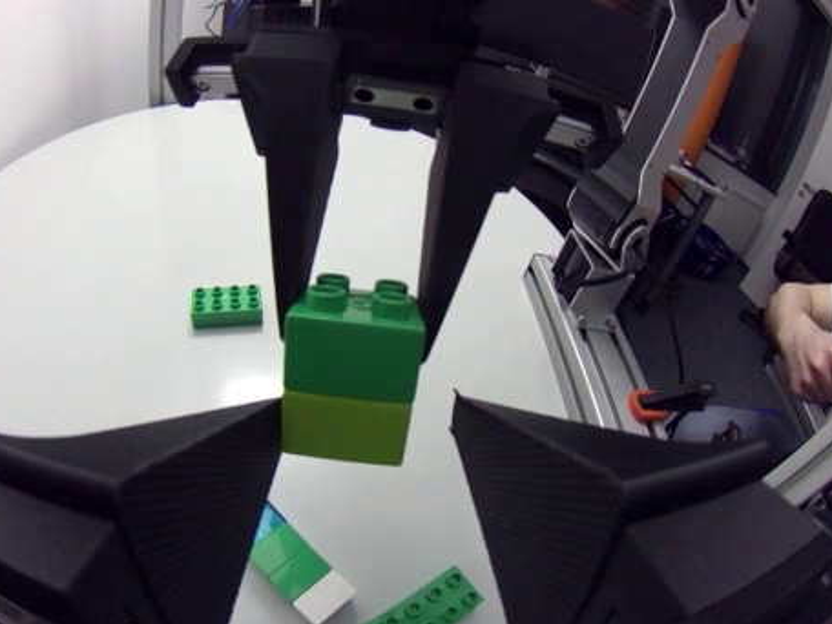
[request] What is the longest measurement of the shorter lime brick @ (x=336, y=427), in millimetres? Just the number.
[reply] 31
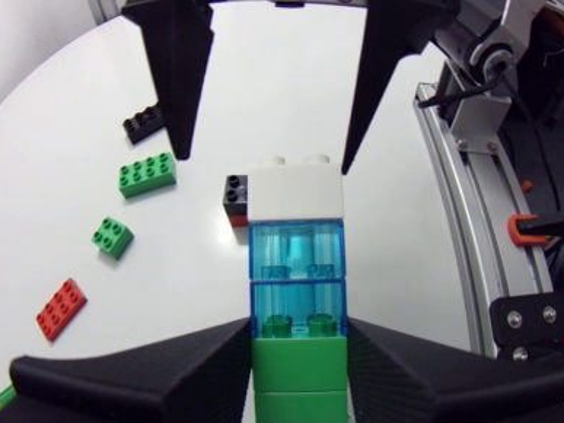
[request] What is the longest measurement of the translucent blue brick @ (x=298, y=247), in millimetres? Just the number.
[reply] 31
